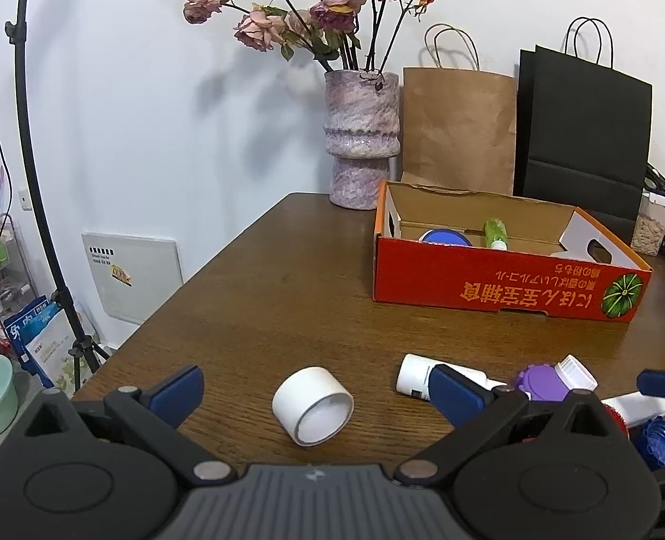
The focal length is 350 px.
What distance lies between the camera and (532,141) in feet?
1.567

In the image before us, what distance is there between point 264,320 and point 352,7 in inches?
16.65

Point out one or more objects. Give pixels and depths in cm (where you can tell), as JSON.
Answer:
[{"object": "green bottle", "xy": [494, 232], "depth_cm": 45.9}, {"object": "white tape roll", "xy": [313, 406], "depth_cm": 18.2}, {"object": "blue lid", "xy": [444, 238]}, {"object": "wooden table", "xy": [272, 296], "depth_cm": 35.6}]

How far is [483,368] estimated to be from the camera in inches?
10.29

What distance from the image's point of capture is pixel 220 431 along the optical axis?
20.7 cm

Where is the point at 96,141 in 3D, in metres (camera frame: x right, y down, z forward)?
(-0.663, -0.374, 0.790)

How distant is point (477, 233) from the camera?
1.690 feet

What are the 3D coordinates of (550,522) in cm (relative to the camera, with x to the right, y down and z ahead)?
(3.6, 4.0, 3.8)

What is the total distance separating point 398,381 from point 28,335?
4.850 ft

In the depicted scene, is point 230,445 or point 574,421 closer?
point 574,421

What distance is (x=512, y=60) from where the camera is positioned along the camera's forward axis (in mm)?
509

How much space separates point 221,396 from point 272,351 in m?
0.061

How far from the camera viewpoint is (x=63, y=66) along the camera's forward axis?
695 millimetres

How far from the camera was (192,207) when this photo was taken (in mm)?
816

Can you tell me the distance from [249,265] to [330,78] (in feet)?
1.100

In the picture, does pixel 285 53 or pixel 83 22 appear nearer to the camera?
pixel 285 53

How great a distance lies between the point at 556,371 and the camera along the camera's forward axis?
0.225 m

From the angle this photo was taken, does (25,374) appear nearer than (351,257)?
No
